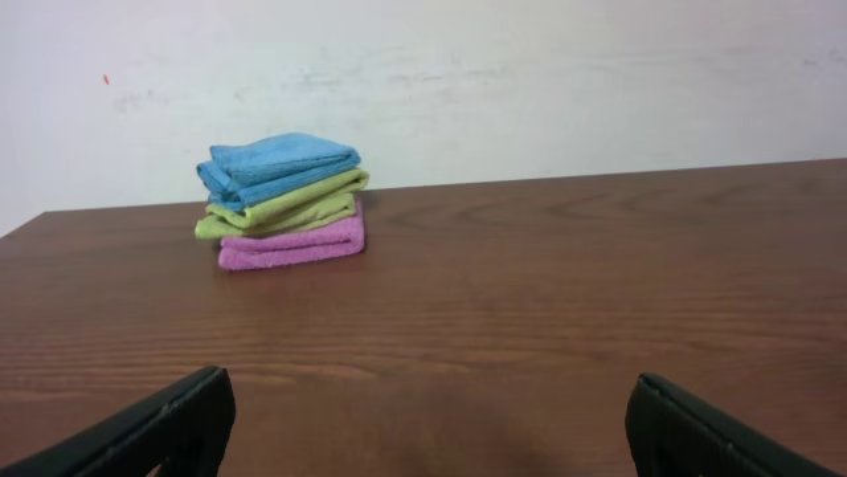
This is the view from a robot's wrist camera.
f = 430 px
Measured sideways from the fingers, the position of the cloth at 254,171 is 6.8 in left.
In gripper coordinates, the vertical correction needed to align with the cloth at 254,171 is 2.2 in down.
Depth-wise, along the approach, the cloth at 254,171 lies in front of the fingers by 13.5 in.
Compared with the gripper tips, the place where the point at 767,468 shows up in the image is lower.
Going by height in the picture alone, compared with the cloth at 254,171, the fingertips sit lower.
